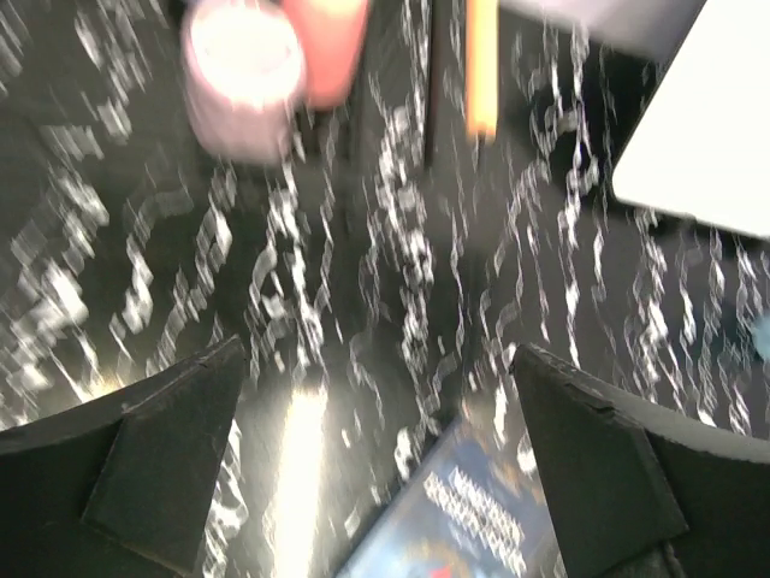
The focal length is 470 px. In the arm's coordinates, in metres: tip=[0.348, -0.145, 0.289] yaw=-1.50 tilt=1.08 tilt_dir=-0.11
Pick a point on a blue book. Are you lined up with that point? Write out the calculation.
Blue book: pixel (469, 518)
Going straight down, the gripper lands at: (281, 369)
Gap right in the picture ≈ 0.173 m
Gap up in the picture ≈ -0.131 m
Picture right, in the arm's axes = (cos(yaw), sin(yaw)) = (cos(-1.50), sin(-1.50)) = (0.071, -0.997)
Picture up, in the arm's axes = (-sin(yaw), cos(yaw)) = (0.997, 0.071)
Move = gap right · picture right + gap up · picture up = 0.173 · (0.071, -0.997) + (-0.131) · (0.997, 0.071) = (-0.118, -0.182) m
Target = tip + move = (0.348, -0.145) + (-0.118, -0.182) = (0.230, -0.327) m
Distance to move = √((-0.118)² + (-0.182)²) = 0.217 m
Lined up (within 0.02 m)? 0.217 ≥ 0.02, so no
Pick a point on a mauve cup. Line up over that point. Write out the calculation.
Mauve cup: pixel (242, 51)
Going straight down, the gripper lands at: (281, 369)
Gap right in the picture ≈ -0.052 m
Gap up in the picture ≈ 0.214 m
Picture right, in the arm's axes = (cos(yaw), sin(yaw)) = (cos(-1.50), sin(-1.50)) = (0.071, -0.997)
Picture up, in the arm's axes = (-sin(yaw), cos(yaw)) = (0.997, 0.071)
Move = gap right · picture right + gap up · picture up = -0.052 · (0.071, -0.997) + 0.214 · (0.997, 0.071) = (0.210, 0.067) m
Target = tip + move = (0.348, -0.145) + (0.210, 0.067) = (0.558, -0.078) m
Distance to move = √(0.210² + 0.067²) = 0.220 m
Lined up to begin with (within 0.02 m)? 0.220 ≥ 0.02, so no
